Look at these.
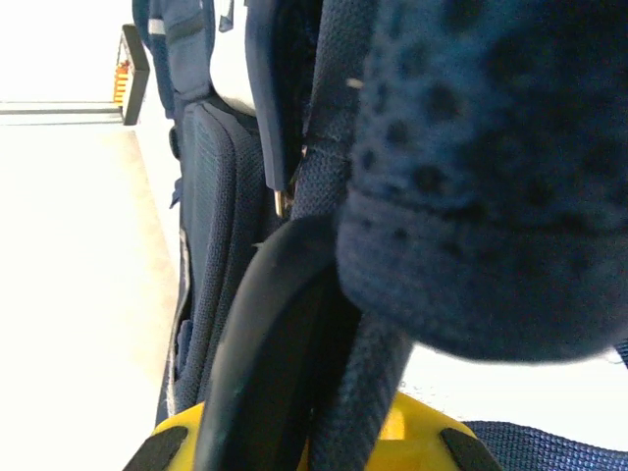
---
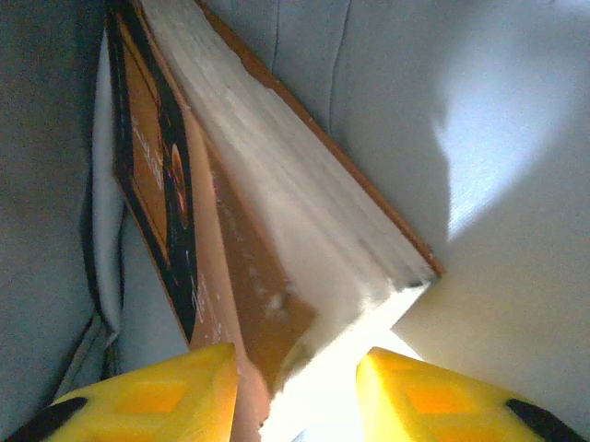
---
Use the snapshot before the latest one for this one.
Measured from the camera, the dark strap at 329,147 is 7.7 cm away.
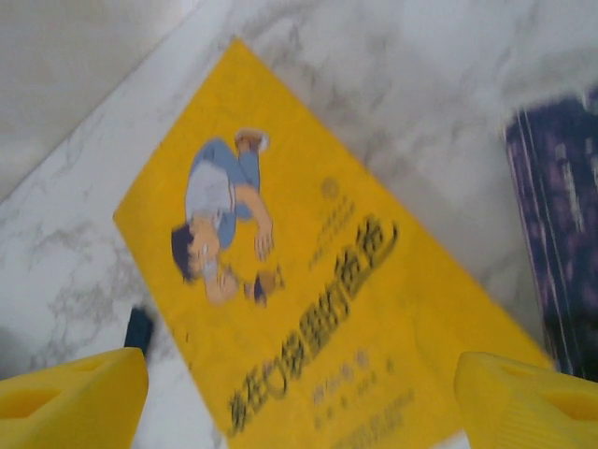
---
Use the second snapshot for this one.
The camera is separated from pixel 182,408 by 6.2 cm.
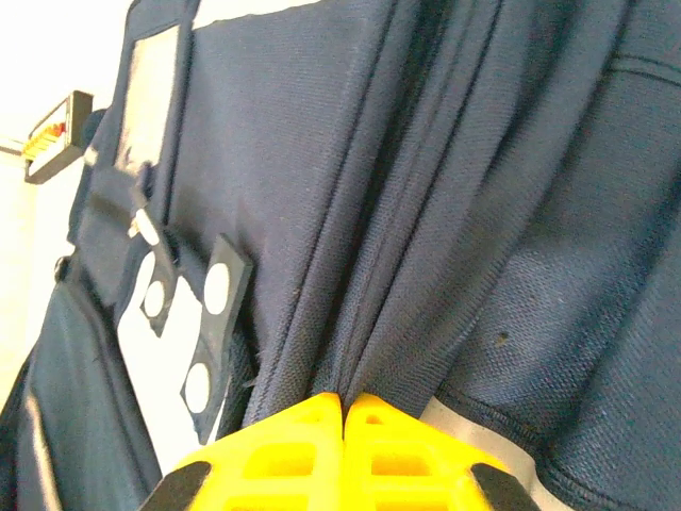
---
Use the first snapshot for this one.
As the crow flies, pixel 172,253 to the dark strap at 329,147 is 57.8 cm.
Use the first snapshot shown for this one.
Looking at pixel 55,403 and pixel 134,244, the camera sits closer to pixel 55,403.
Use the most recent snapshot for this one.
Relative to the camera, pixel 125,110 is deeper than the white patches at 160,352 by 9.2 cm.
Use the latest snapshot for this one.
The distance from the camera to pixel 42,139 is 49.3 cm.
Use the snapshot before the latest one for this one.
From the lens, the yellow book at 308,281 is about 16.5 cm away.
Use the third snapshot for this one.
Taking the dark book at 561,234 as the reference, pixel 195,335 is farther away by 7.3 cm.
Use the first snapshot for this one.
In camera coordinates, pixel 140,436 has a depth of 58.6 cm.
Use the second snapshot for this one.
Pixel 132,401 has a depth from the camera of 6.8 cm.
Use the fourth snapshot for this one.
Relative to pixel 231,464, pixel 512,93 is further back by 2.9 cm.
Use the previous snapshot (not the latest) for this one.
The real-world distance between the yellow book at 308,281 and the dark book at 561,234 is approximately 9.7 cm.
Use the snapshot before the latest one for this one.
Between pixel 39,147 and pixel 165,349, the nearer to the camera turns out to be pixel 165,349.
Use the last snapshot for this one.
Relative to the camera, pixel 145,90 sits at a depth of 23.9 cm.
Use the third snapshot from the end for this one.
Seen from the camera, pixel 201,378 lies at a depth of 7.2 cm.
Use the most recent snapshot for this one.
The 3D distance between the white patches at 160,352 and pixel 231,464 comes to 11.9 cm.
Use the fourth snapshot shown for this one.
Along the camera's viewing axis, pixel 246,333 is 13.5 cm out.
